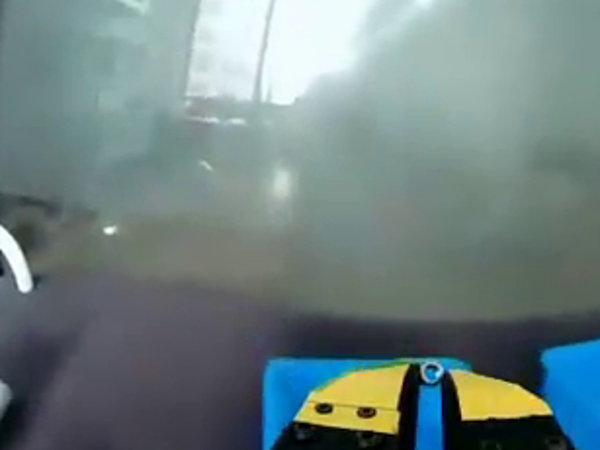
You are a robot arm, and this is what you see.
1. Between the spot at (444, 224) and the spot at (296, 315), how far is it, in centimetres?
The actual distance between the spot at (296, 315) and the spot at (444, 224) is close to 16.7cm.
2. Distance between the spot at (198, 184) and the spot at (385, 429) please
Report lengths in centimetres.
The spot at (198, 184) and the spot at (385, 429) are 32.8cm apart.
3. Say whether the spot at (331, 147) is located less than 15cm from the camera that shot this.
No.
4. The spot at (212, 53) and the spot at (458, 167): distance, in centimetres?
distance from the spot at (212, 53) to the spot at (458, 167) is roughly 25.0cm
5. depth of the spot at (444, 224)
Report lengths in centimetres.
The estimated depth of the spot at (444, 224) from the camera is 38.0cm.
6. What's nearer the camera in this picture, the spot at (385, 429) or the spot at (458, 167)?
Comparing the spot at (385, 429) and the spot at (458, 167), the smaller distance from the camera belongs to the spot at (385, 429).
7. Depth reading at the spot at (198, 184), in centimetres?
Along the camera's viewing axis, the spot at (198, 184) is 37.7cm out.
